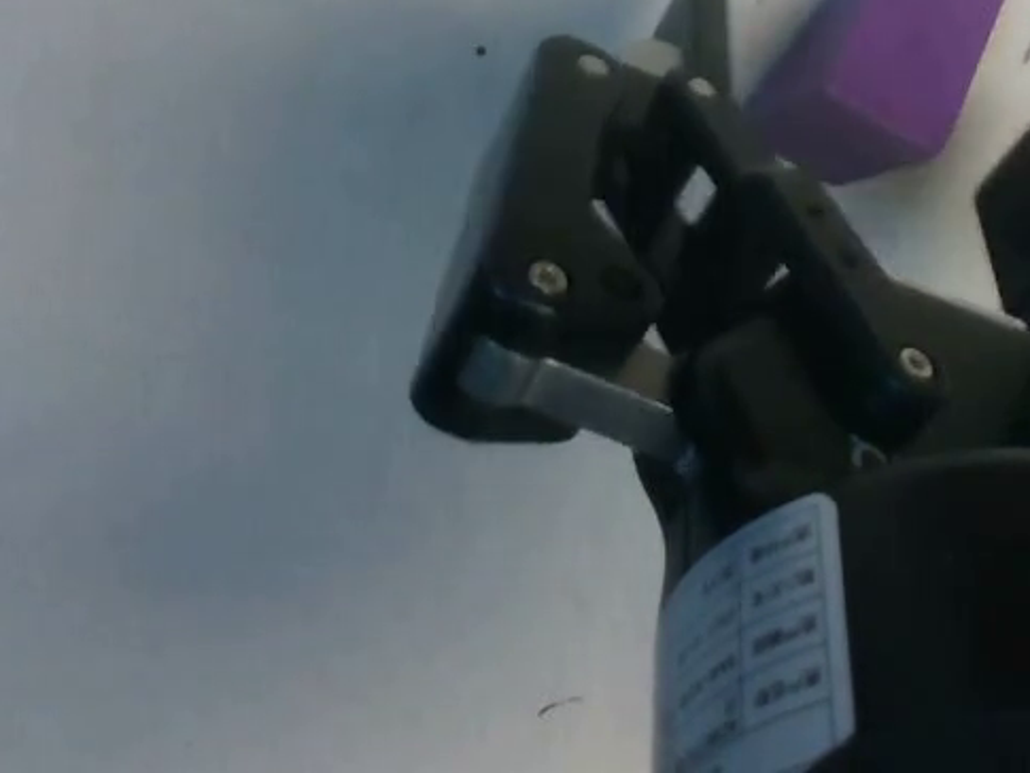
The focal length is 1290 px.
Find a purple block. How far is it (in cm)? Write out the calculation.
Location: (865, 94)
Edge pixels: (817, 11), (960, 106)
Size in pixels = √((960 − 817)² + (106 − 11)²) = 172 px
True size ≈ 3.3 cm
Depth = focal length × true size ÷ size in pixels = 1290 × 3.3 ÷ 172 = 24.8 cm
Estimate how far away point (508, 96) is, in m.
0.265
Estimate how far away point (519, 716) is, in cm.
39.3
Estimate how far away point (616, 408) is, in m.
0.147
